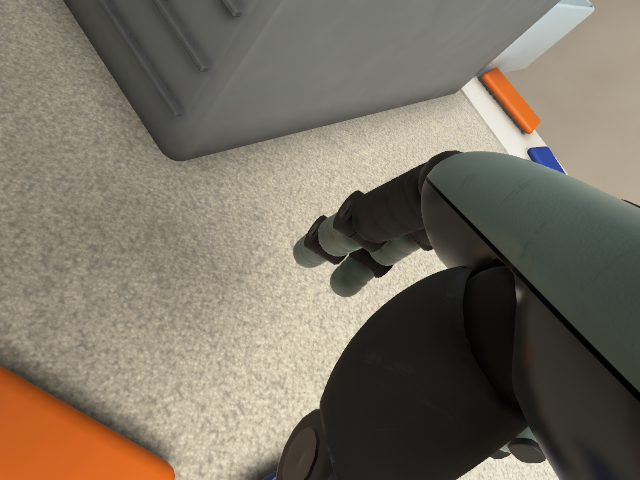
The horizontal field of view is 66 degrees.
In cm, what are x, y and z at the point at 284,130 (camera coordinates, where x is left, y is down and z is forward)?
(3.6, -11.1, 50.4)

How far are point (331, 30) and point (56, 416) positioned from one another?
31.1cm

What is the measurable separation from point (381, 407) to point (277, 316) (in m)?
0.329

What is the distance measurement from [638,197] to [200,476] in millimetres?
1969

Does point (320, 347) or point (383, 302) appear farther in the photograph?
point (383, 302)

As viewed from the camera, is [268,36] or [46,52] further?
[46,52]

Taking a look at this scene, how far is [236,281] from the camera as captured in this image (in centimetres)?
39.6

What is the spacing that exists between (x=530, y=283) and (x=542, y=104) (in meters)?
2.083

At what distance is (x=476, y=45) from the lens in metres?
0.652

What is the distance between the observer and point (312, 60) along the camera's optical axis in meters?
0.399

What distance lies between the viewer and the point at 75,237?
336mm

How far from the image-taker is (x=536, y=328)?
65mm

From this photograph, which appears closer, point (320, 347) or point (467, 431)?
point (467, 431)

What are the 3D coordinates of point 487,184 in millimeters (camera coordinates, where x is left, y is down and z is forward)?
(-32, -11, 94)

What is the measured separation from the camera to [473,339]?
0.244 ft

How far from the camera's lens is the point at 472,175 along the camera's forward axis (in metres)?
0.101

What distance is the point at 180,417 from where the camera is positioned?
32.0 centimetres

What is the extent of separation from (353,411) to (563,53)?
2066 mm

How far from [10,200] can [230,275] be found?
158 millimetres

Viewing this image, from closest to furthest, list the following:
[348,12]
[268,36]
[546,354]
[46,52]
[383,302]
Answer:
[546,354]
[268,36]
[348,12]
[46,52]
[383,302]

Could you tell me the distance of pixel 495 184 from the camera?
0.093 metres

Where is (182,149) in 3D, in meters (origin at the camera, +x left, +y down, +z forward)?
(0.113, -0.074, 0.407)

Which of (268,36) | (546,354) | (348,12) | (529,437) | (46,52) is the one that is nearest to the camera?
(546,354)
